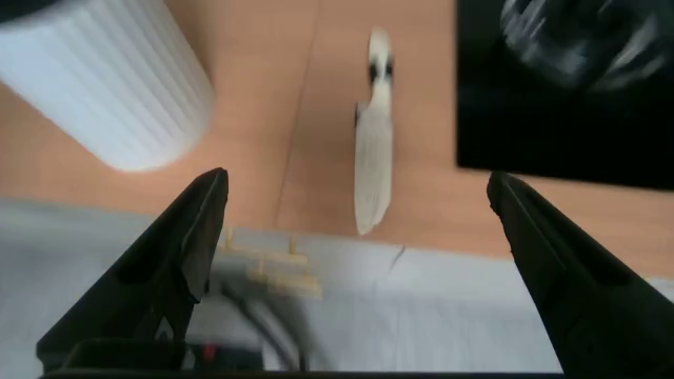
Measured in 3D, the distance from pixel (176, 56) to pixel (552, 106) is 0.43 metres.
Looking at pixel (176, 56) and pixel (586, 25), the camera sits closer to pixel (176, 56).
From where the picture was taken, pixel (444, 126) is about 0.41 metres away.
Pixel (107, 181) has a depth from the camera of 0.40 metres.
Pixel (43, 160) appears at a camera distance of 0.41 metres.
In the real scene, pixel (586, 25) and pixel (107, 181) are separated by 0.63 metres, point to point.
